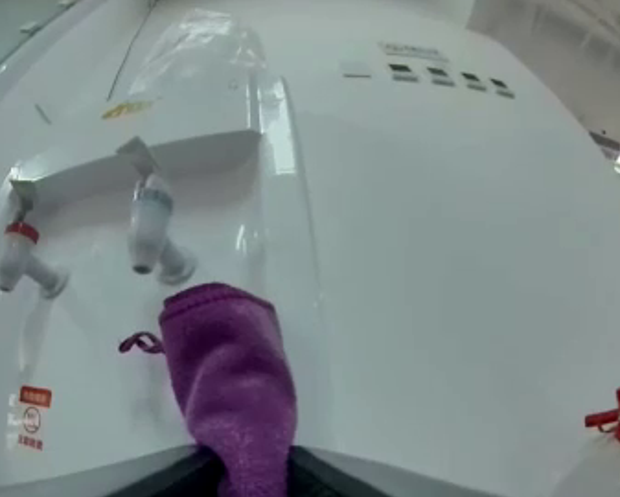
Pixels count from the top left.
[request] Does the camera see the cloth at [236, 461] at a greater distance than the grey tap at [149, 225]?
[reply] no
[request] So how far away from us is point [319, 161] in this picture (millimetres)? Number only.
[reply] 623
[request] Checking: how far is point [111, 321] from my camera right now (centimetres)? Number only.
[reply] 15.2
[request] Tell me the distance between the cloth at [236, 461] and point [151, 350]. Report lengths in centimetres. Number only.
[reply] 10.3
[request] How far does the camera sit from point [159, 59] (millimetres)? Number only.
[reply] 373
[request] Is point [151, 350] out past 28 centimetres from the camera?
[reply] no
